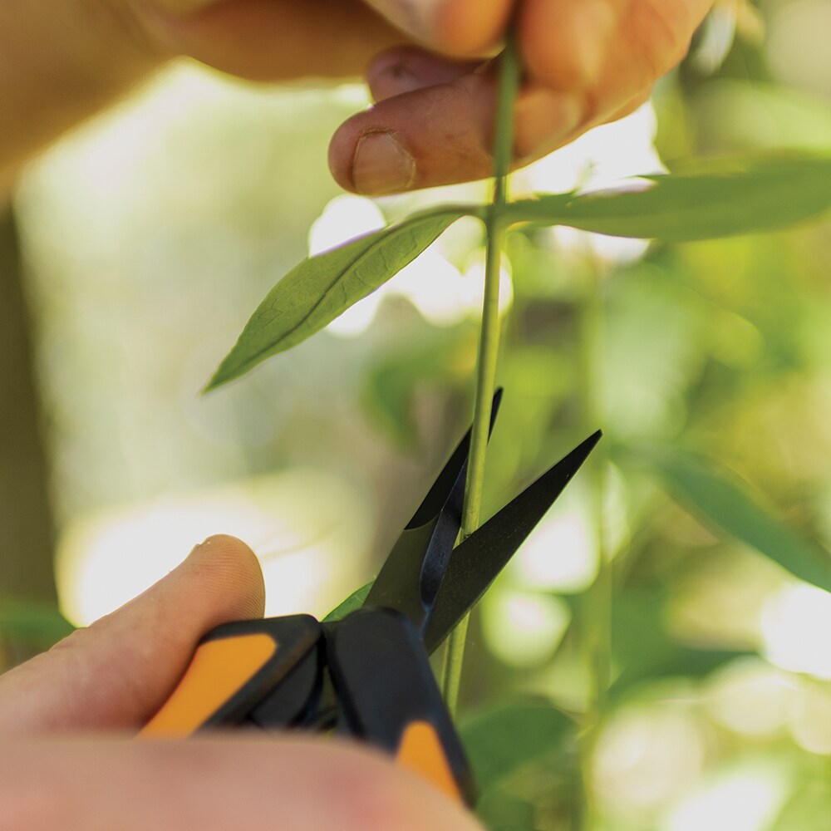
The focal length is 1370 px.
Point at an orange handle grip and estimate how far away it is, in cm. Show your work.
Position in the image: (210, 682)
Opposite edges: (140, 735), (265, 634)
Size in pixels = sqrt((265 - 140)^2 + (735 - 634)^2) = 161 px
Physical size: about 2.9 cm
Depth = focal length * physical size / size in pixels = 1370 * 2.9 / 161 = 24.7 cm
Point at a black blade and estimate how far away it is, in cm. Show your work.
Position in the image: (420, 540)
Opposite edges: (392, 608), (500, 389)
Size in pixels = sqrt((500 - 392)^2 + (608 - 389)^2) = 244 px
Physical size: about 4.9 cm
Depth = focal length * physical size / size in pixels = 1370 * 4.9 / 244 = 27.5 cm
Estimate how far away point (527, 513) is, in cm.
26.1
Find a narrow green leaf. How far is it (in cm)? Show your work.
Position in the image: (330, 287)
Opposite edges: (205, 387), (477, 208)
Size in pixels = sqrt((477 - 205)^2 + (387 - 208)^2) = 326 px
Physical size: about 6.1 cm
Depth = focal length * physical size / size in pixels = 1370 * 6.1 / 326 = 25.6 cm
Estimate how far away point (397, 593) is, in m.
0.271
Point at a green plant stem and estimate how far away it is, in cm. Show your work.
Position in the image: (487, 339)
Opposite edges: (452, 708), (512, 35)
Size in pixels = sqrt((512 - 452)^2 + (708 - 35)^2) = 676 px
Physical size: about 12.4 cm
Depth = focal length * physical size / size in pixels = 1370 * 12.4 / 676 = 25.1 cm
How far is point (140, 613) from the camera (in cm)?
26.4
